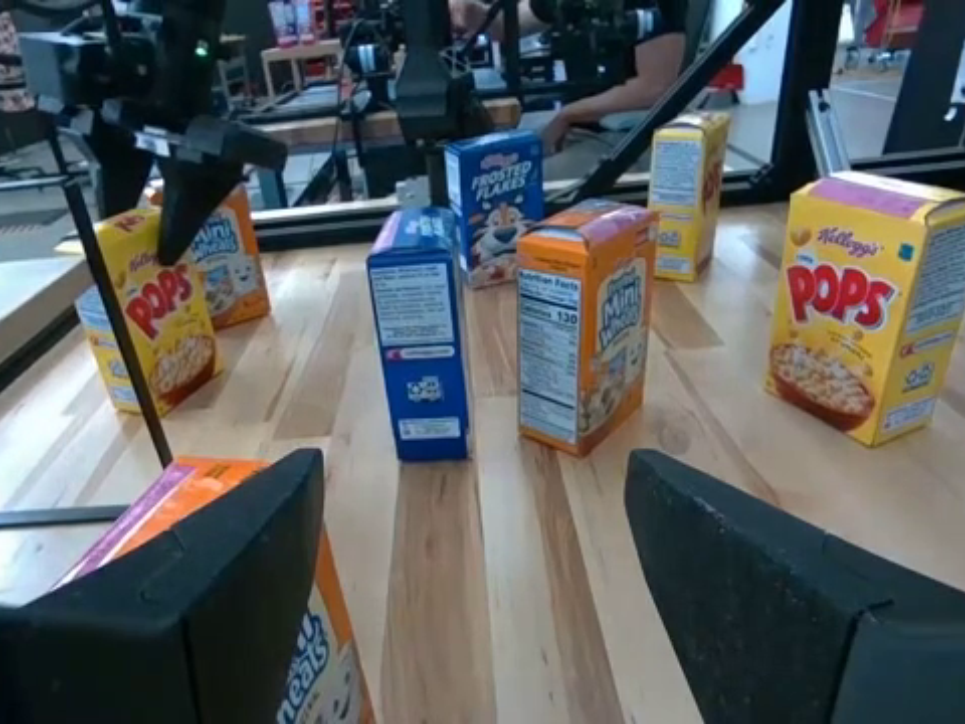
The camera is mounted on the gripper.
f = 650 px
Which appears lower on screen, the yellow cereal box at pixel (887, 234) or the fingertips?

The fingertips.

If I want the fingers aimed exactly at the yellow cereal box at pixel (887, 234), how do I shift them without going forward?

Right by 0.204 m, then up by 0.012 m.

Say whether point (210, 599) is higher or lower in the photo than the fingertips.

Lower.

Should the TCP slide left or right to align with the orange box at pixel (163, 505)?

Left.

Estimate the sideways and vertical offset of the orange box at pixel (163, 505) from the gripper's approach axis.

Left by 0.075 m, then down by 0.032 m.

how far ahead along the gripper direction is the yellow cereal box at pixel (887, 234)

0.206 m.

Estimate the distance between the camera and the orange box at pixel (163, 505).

0.162 m.

